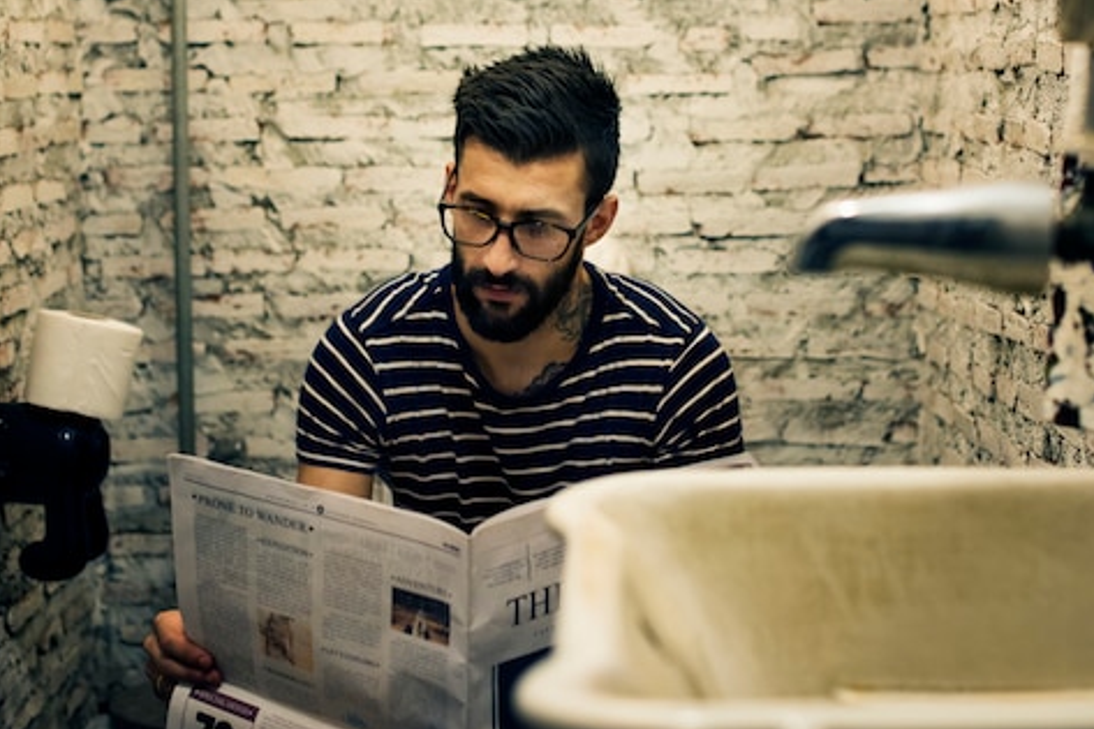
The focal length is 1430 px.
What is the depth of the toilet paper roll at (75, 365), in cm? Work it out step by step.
Endpoints: (28, 352), (133, 375)
Physical size ≈ 17.9 cm
Size in the image = √((133 - 28)² + (375 - 352)²) = 107 px
Depth = focal length × physical size / size in the image = 1430 × 17.9 / 107 = 239.2 cm
